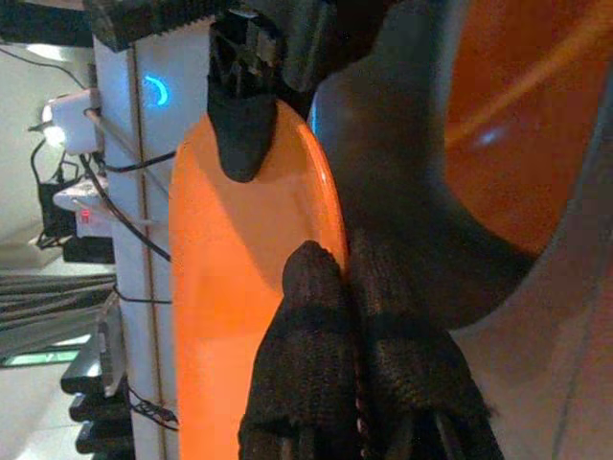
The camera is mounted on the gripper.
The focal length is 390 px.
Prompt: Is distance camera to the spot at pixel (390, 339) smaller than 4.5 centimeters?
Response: no

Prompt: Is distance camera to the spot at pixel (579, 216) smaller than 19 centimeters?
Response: yes

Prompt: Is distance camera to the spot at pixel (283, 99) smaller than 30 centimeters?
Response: yes

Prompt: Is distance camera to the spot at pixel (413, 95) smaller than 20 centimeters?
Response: no

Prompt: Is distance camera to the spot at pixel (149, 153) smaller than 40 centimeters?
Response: no

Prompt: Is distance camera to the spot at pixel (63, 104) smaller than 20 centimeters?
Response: no

